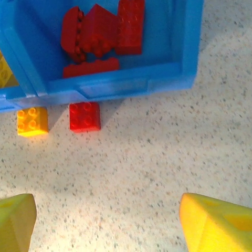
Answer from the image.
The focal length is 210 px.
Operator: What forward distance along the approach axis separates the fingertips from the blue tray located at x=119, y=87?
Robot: 13.1 centimeters.
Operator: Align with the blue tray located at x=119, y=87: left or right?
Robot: Right.
